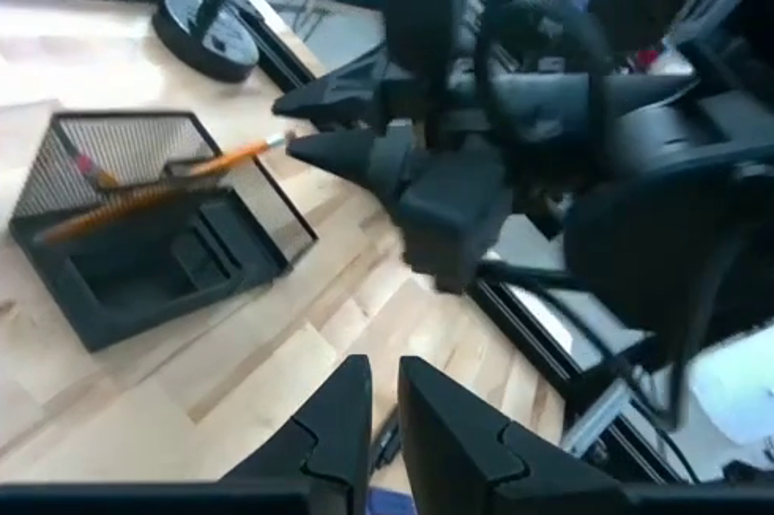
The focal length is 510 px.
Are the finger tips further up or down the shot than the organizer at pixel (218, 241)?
down
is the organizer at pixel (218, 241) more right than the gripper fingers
no
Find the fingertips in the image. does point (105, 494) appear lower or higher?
lower
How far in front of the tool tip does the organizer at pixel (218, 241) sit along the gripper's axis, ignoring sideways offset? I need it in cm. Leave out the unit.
28.0
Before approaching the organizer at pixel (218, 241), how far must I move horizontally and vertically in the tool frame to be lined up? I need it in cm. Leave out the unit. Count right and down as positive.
(-10.4, 4.4)
